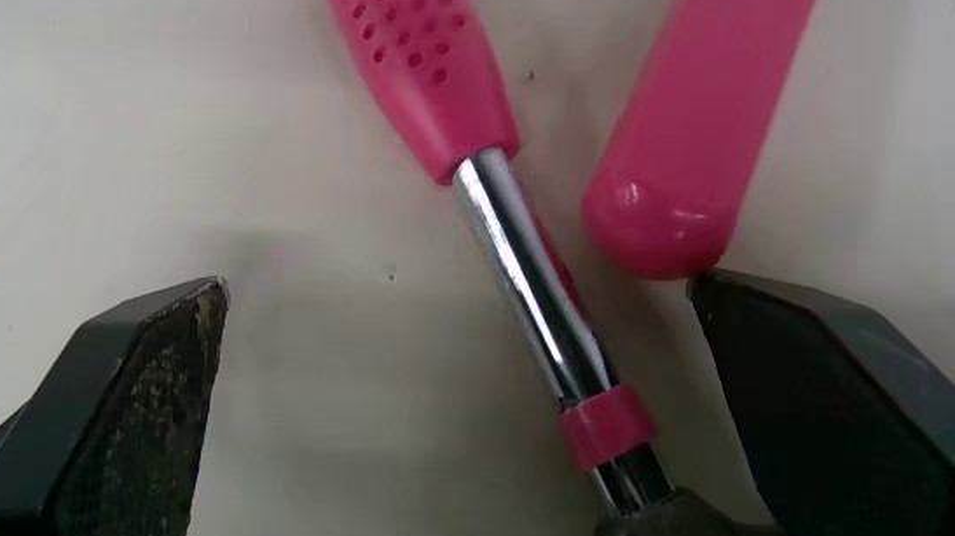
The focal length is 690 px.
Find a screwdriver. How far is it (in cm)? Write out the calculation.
Pixel: (662, 201)
Edge pixels: (669, 13), (790, 65)
Span in pixels = sqrt((790 - 669)^2 + (65 - 13)^2) = 132 px
True span ≈ 1.9 cm
Distance = focal length * true span / span in pixels = 690 * 1.9 / 132 = 9.9 cm
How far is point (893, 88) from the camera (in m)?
0.11
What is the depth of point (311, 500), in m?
0.10
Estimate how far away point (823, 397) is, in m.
0.07
